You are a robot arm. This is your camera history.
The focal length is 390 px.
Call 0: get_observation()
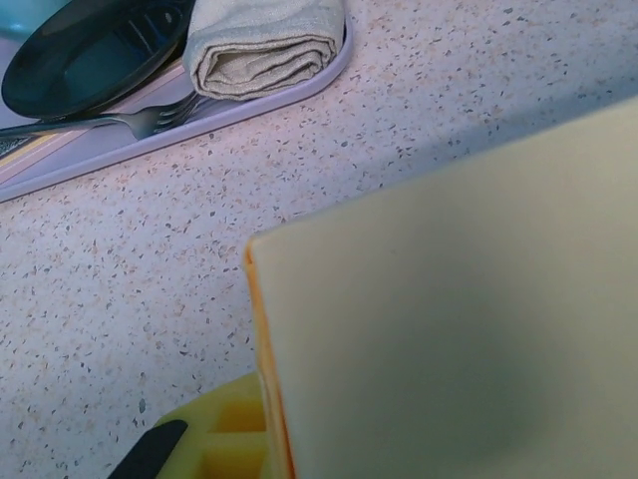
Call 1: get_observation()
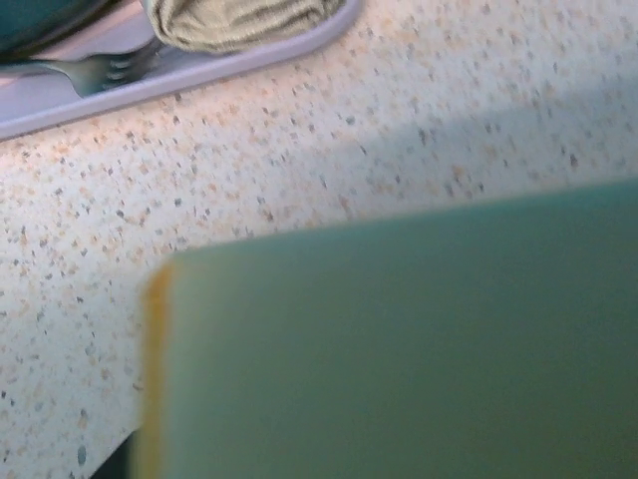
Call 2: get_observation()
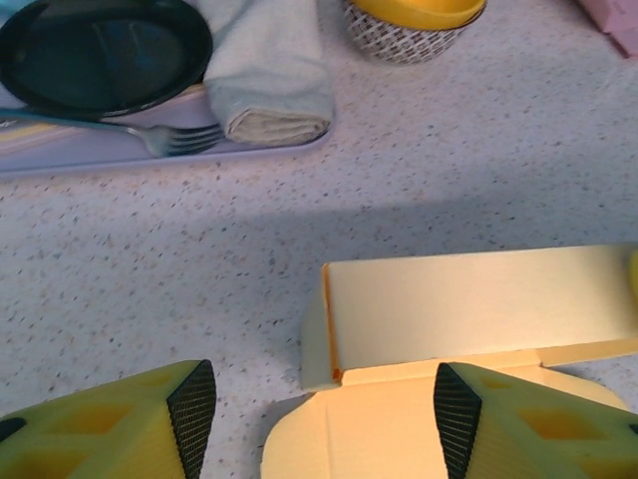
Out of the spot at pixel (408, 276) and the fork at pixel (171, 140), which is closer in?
the spot at pixel (408, 276)

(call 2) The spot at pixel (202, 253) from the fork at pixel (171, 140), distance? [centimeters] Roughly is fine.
approx. 9 centimeters

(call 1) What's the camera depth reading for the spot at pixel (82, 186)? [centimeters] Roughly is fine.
approx. 17 centimeters

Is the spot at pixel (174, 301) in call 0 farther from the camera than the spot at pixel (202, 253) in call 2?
no

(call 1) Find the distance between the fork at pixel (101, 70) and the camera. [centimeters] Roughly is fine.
approx. 17 centimeters

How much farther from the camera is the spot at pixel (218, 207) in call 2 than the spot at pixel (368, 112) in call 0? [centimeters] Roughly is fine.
7 centimeters

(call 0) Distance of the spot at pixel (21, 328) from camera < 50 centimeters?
yes

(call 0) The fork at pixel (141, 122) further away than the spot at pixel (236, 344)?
yes

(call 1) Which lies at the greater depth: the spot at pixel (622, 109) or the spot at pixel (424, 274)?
the spot at pixel (622, 109)

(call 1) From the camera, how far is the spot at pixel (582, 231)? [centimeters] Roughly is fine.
approx. 11 centimeters

